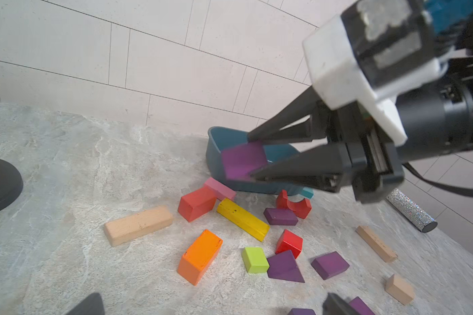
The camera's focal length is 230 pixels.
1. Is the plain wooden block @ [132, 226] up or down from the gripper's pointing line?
Down
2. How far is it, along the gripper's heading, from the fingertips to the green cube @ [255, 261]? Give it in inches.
6.7 inches
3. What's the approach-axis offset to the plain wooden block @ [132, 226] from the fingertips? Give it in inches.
7.0 inches
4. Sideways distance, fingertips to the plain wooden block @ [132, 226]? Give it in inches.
4.5 inches left
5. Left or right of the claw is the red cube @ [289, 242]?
Right
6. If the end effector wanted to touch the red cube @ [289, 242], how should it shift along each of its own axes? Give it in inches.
4.7 inches right, then 6.9 inches down, then 8.3 inches forward
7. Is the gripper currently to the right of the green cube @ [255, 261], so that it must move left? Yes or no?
No
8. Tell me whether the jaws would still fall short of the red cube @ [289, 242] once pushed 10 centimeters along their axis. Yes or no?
Yes
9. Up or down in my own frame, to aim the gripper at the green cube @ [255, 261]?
Down
